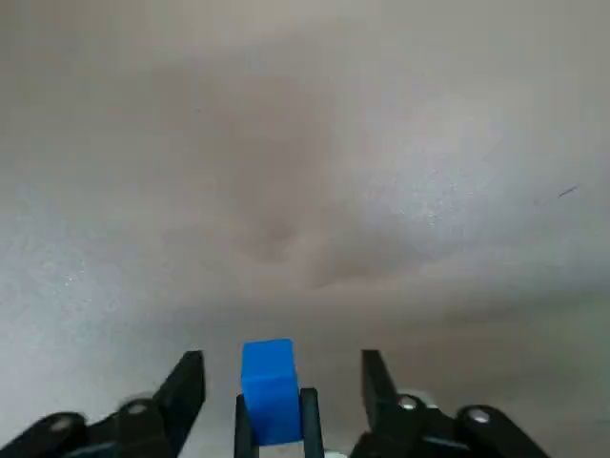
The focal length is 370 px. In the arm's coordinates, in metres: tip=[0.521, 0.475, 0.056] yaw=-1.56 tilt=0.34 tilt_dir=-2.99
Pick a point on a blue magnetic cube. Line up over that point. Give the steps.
Blue magnetic cube: at (270, 384)
Where the gripper would land: (286, 360)
Offset right in the image: about -0.005 m
Offset up in the image: about 0.016 m, after correcting for the viewing angle (in raw pixels, the point is below the landing spot)
Image right, in the arm's axes = (cos(yaw), sin(yaw)) = (cos(-1.56), sin(-1.56)) = (0.011, -1.000)
Image up, in the arm's axes = (-sin(yaw), cos(yaw)) = (1.000, 0.011)
Move = offset right * image right + offset up * image up = -0.005 * (0.011, -1.000) + 0.016 * (1.000, 0.011) = (0.016, 0.005) m
New position = tip + move = (0.521, 0.475) + (0.016, 0.005) = (0.537, 0.480) m
Distance to move = sqrt(0.016^2 + 0.005^2) = 0.017 m
Lined up before moving (within 0.02 m)? 0.017 < 0.02, so yes
